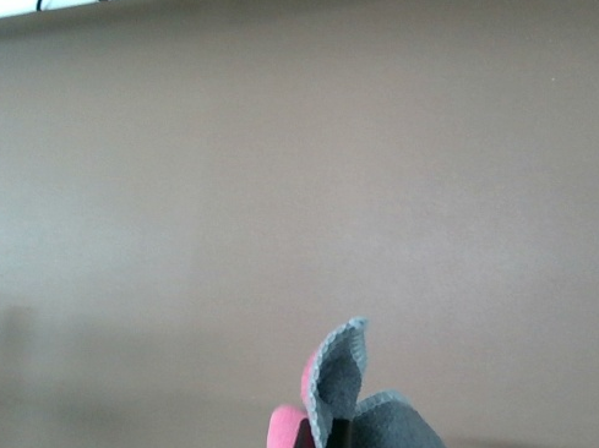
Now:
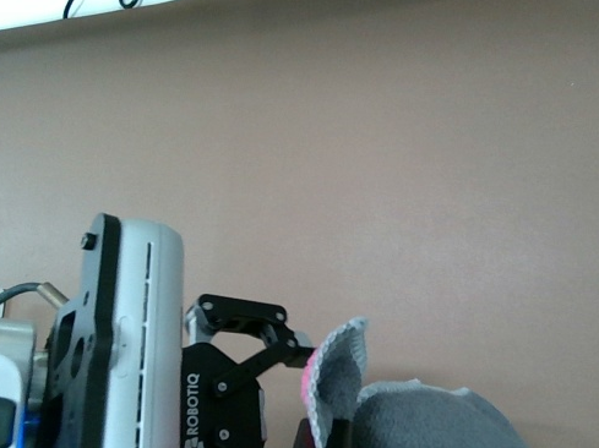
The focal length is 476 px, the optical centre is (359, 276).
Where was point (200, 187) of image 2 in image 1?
[177, 185]
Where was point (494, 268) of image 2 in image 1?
[474, 267]
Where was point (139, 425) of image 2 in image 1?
moved
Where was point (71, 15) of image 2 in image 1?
[44, 7]
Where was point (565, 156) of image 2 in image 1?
[546, 151]
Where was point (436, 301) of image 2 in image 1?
[416, 300]
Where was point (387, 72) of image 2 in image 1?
[366, 67]
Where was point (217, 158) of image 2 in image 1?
[194, 155]
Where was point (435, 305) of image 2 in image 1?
[415, 304]
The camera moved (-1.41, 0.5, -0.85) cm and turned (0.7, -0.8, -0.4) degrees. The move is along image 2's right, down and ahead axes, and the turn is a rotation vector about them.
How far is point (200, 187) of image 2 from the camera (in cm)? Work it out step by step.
In image 1: (177, 185)
Lens distortion: small
With the camera's turn undone = (177, 185) rotated by (-0.7, 0.8, 0.4) degrees = (186, 190)
Parallax in x = 186 - 200 = -14 px
Pixels from centre = 186 - 359 = -173 px
Depth = (focal length × move right - pixels from centre × move ahead) / parallax = (476 × (-1.41) - (-173) × (-0.85)) / (-14) = (-671.16 - 147.05) / (-14) = -818.21 / (-14) = 58.4 cm
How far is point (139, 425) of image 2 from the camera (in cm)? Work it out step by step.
In image 1: it moved, so can't triangulate
Depth by eye ≈ 16.5 cm
